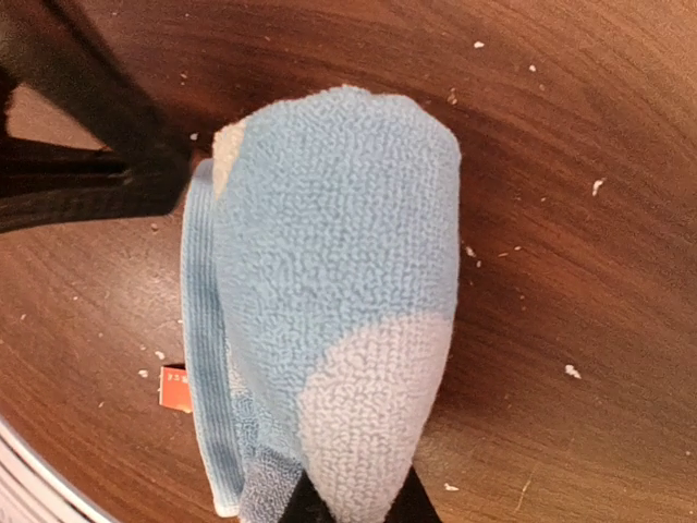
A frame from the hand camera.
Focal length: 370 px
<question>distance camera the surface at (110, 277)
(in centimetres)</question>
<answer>I'd estimate 12.9 cm.</answer>
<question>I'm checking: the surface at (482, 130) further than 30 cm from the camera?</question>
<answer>nope</answer>
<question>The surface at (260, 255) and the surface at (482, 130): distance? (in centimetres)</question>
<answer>About 8.9 cm apart.</answer>
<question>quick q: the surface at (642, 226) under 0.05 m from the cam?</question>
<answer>nope</answer>
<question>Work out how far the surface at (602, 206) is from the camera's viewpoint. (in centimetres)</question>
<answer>The surface at (602, 206) sits about 11.3 cm away.</answer>
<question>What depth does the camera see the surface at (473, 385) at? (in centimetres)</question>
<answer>12.0 cm.</answer>
